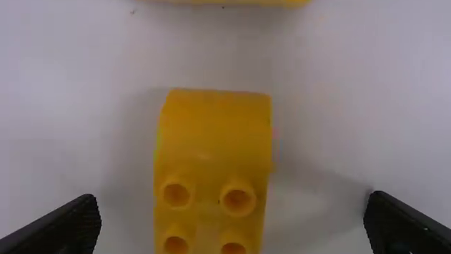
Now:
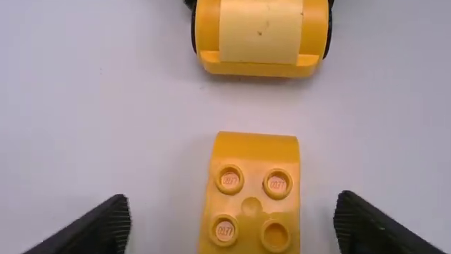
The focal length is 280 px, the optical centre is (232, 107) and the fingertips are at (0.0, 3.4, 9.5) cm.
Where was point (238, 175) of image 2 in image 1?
[187, 187]
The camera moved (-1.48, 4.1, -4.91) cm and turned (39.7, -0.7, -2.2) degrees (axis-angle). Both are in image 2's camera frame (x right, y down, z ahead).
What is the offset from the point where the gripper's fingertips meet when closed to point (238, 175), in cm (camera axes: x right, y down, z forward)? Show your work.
Match in image 1: (187, 187)
Lens distortion: small
Without the rotation = (187, 187) rotated by (-39.7, 0.7, 2.2) degrees = (150, 511)
Disparity in y = 511 − 175 = 336 px
Pixels from centre = 511 − 107 = 404 px
Depth = (focal length × move down − pixels from centre × move ahead) ÷ disparity = (280 × 4.1 − 404 × (-4.91)) ÷ 336 = (1148 − (-1983.64)) ÷ 336 = 3131.64 ÷ 336 = 9.3 cm
Right of the camera = (x − centre x) × depth ÷ focal length = (238 − 232) × 9.3 ÷ 280 = 0.2 cm
Down from the camera = (y − centre y) × depth ÷ focal length = (175 − 107) × 9.3 ÷ 280 = 2.3 cm
From the fingertips = (right, down, depth) − fingertips = (0.2, 2.3, 9.3) − (0.0, 3.4, 9.5) = (0.2, -1.1, -0.2) cm
Would the fingertips close on that exact spot? maybe
